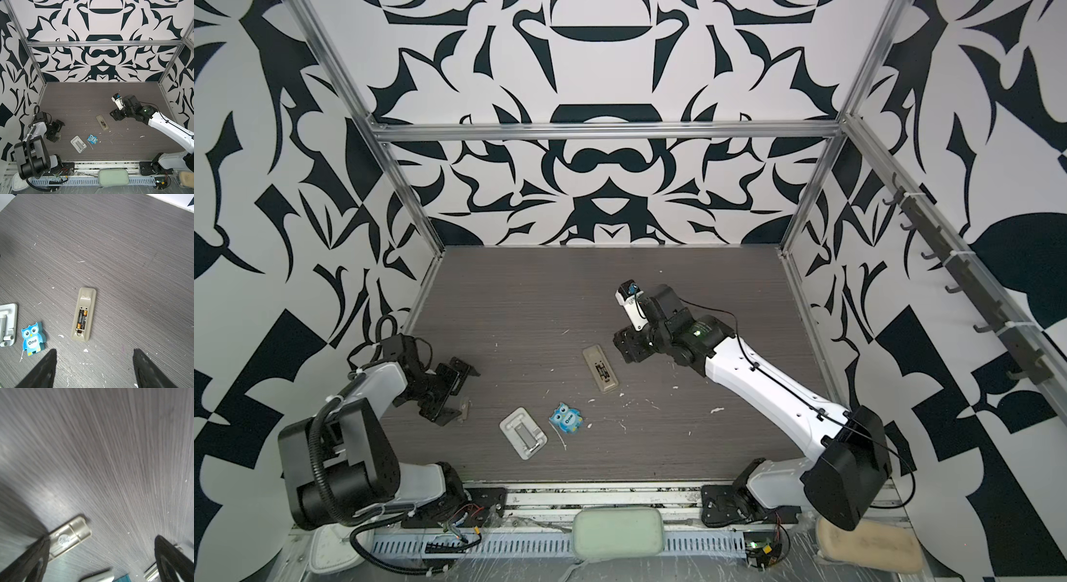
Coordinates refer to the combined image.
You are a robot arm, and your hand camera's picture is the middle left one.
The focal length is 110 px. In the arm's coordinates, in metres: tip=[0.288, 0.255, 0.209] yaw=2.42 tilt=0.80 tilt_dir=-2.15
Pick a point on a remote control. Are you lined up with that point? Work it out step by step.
Remote control: at (83, 314)
Going straight down, the gripper lands at: (105, 338)
Gap right in the image ≈ -0.055 m
Gap up in the image ≈ 0.055 m
Image right, in the arm's axes = (cos(yaw), sin(yaw)) = (cos(2.42), sin(2.42)) = (-0.751, 0.661)
Image up, in the arm's axes = (-sin(yaw), cos(yaw)) = (-0.661, -0.751)
Move = gap right × image right + gap up × image up = -0.055 × (-0.751, 0.661) + 0.055 × (-0.661, -0.751) = (0.005, -0.078) m
Goal = tip + move = (0.288, 0.255) + (0.005, -0.078) = (0.293, 0.177) m
Distance to move = √(0.005² + (-0.078)²) = 0.078 m
Lined up (within 0.02 m)? 0.078 ≥ 0.02, so no
